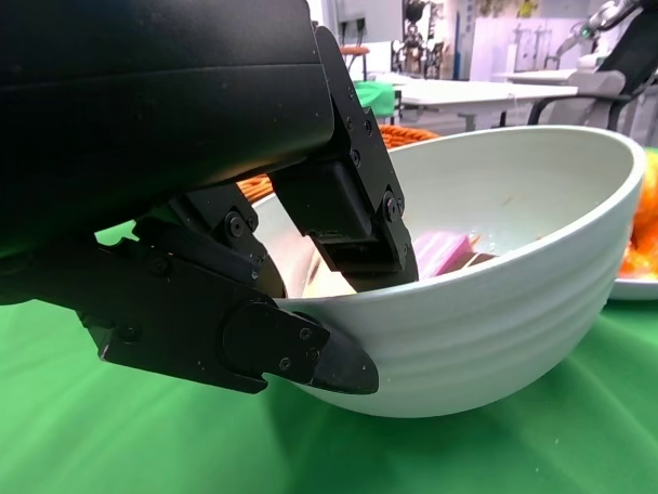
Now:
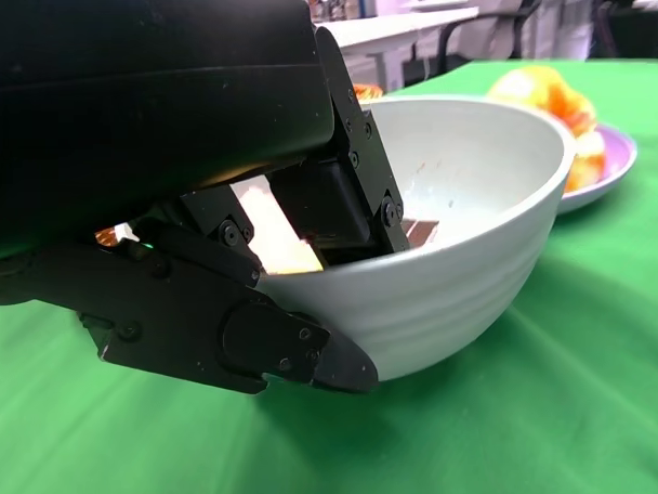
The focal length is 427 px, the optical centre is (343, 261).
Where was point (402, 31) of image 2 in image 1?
[497, 98]
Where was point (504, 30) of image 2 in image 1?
[600, 113]
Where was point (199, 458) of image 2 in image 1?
[267, 454]
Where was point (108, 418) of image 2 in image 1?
[187, 398]
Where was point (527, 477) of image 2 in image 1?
out of view
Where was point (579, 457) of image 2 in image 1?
out of view
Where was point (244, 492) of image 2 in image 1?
out of view
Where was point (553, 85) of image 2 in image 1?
out of view
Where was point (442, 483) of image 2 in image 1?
out of view
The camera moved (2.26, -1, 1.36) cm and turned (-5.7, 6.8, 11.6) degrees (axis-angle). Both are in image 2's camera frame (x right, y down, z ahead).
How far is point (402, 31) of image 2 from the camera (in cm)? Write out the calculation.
Same point in image 1: (497, 98)
Lens distortion: small
Corrected for the turn = (497, 98) rotated by (5.7, -6.8, -11.6) degrees = (408, 30)
Parallax in x = 408 - 402 = 6 px, too small to triangulate
Depth by eye ≈ 121.3 cm
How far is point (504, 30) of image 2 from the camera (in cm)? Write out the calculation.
Same point in image 1: (600, 113)
Lens distortion: small
Corrected for the turn = (600, 113) rotated by (5.7, -6.8, -11.6) degrees = (507, 30)
Parallax in x = 507 - 504 = 3 px, too small to triangulate
Depth by eye ≈ 173.9 cm
